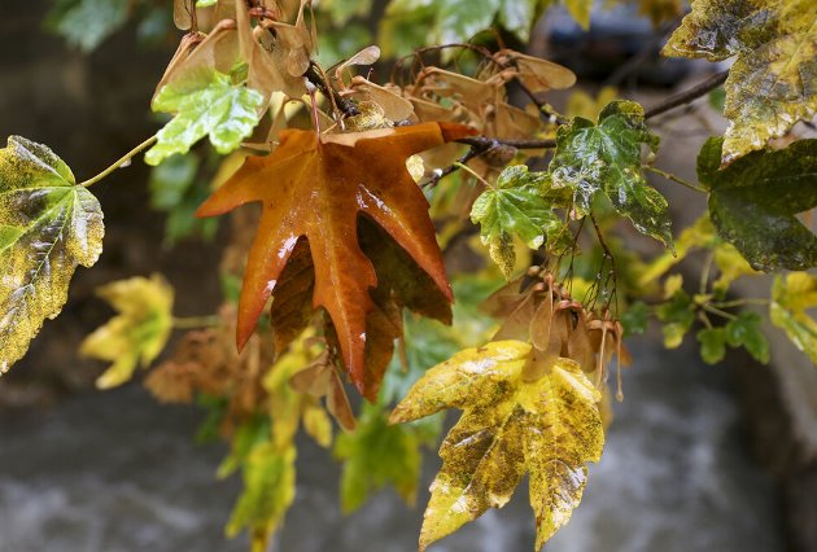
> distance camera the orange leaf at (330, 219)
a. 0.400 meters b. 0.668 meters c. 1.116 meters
a.
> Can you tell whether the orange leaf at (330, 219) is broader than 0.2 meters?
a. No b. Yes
a.
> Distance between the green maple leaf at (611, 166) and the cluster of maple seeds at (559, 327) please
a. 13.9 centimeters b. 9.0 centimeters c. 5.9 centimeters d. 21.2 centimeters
c.
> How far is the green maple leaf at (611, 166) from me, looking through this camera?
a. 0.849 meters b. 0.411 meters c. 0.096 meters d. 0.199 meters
b.
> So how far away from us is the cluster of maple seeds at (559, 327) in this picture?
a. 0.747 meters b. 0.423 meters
b.
